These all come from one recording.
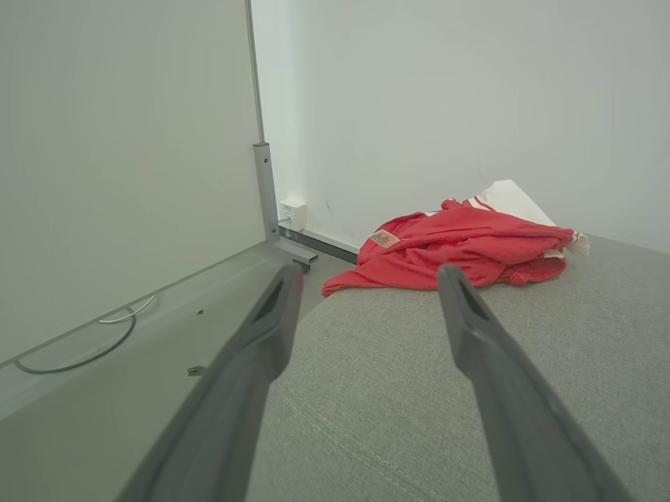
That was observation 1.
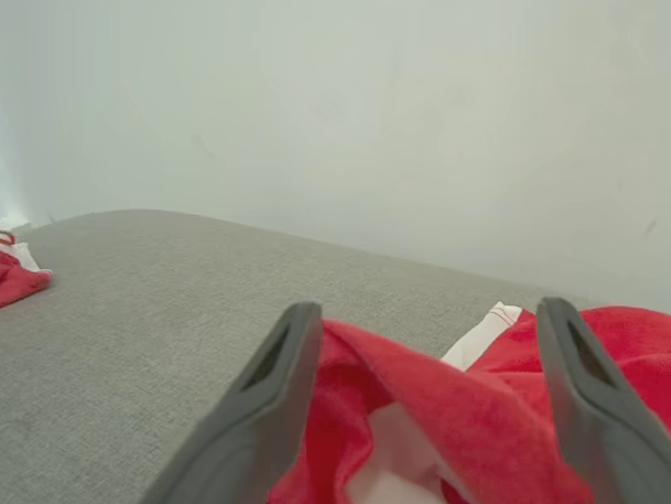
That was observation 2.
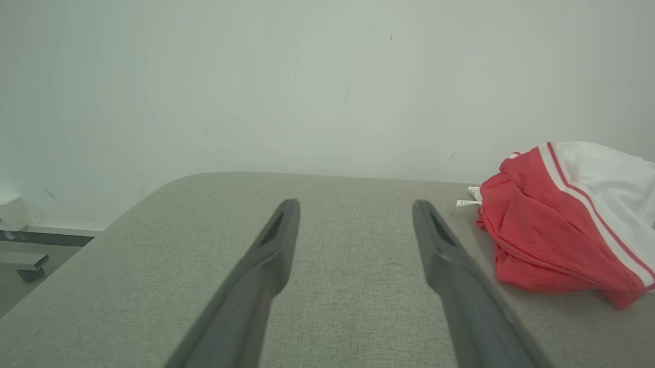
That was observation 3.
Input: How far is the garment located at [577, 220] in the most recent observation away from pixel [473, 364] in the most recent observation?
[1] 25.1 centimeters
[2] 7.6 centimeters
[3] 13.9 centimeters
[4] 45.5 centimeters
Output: 1
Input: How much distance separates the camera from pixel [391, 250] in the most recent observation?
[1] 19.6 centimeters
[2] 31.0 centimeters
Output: 2
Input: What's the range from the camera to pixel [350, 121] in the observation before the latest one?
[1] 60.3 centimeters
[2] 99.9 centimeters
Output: 1
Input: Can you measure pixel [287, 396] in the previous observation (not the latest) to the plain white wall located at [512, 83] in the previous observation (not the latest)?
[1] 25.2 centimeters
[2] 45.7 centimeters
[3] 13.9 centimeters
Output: 2
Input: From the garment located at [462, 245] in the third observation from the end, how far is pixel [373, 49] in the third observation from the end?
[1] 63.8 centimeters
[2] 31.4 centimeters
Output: 1
